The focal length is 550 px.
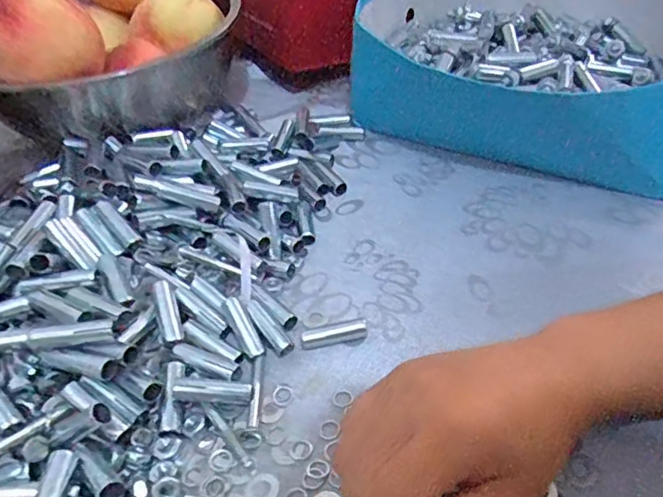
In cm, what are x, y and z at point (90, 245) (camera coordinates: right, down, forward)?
(-14.3, -0.1, 36.3)

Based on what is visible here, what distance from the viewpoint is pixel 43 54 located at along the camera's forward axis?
406mm

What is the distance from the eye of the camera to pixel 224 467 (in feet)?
0.934

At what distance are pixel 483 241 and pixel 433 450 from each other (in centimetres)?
22.2

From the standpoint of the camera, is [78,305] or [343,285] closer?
[78,305]

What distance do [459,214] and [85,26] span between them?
30.0cm

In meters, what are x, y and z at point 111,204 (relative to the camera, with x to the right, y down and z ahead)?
(-0.140, -0.028, 0.387)

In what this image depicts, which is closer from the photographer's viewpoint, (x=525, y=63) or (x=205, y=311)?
(x=205, y=311)

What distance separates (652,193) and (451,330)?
0.209 metres

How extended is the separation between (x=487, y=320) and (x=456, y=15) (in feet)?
0.963

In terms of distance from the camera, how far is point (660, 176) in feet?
1.267

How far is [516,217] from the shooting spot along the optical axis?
0.395 m

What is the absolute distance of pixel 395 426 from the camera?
0.654 feet

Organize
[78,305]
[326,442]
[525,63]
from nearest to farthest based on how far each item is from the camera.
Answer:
[326,442], [78,305], [525,63]

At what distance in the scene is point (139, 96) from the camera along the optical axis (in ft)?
1.536

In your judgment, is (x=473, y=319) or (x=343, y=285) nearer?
(x=473, y=319)

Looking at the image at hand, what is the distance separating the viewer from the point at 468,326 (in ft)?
1.072

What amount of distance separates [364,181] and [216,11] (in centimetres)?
21.0

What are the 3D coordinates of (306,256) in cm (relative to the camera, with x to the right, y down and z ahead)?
(-1.5, 0.6, 38.7)

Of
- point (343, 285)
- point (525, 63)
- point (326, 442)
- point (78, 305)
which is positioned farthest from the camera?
point (525, 63)

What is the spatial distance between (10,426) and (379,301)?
20.0 centimetres

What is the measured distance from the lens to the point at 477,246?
381mm

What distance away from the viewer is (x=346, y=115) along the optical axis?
50.9 cm
